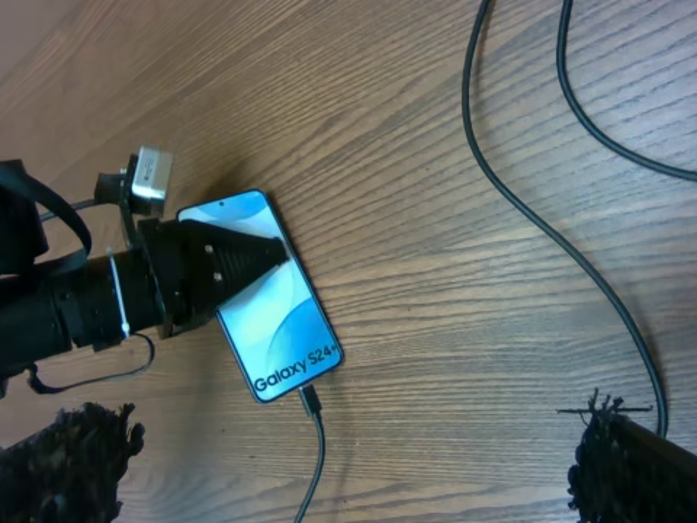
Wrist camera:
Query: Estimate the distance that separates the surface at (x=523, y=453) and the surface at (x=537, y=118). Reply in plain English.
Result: Close to 21 centimetres.
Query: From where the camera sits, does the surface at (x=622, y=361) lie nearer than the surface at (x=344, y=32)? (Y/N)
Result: Y
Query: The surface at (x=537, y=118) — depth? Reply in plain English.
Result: Around 28 centimetres.
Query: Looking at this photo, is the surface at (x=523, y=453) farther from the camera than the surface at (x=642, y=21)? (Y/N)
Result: Y
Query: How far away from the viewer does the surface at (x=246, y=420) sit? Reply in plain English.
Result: About 44 centimetres.
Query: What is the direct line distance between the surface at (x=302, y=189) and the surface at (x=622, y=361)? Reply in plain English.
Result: Estimated: 26 centimetres.
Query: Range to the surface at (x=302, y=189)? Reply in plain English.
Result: Close to 39 centimetres.
